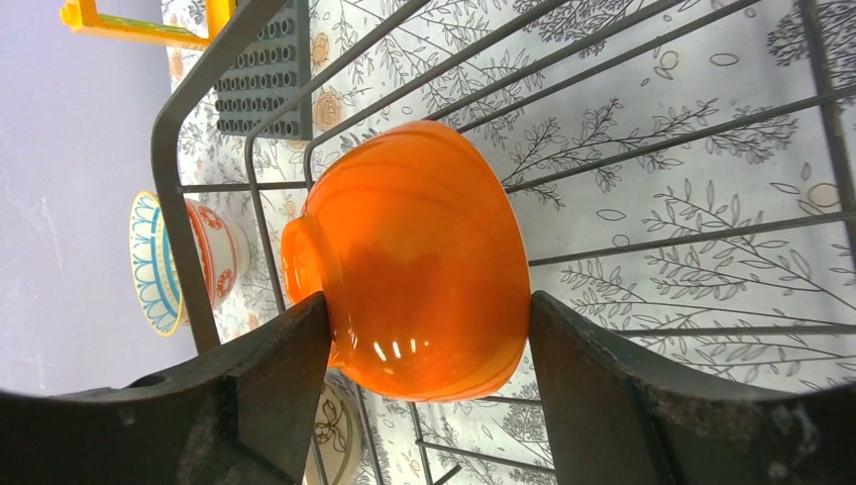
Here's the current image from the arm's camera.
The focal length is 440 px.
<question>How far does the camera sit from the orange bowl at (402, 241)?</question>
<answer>0.127 m</answer>
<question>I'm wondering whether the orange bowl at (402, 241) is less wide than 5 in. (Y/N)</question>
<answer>Y</answer>
